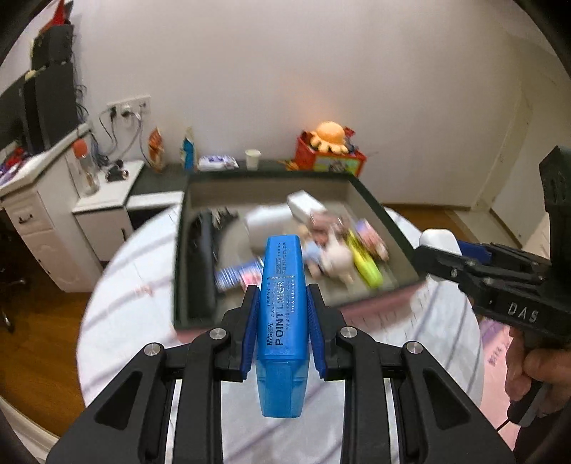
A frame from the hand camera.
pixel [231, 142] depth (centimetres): 106.4
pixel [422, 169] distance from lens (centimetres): 150.3
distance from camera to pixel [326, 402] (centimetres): 16.3
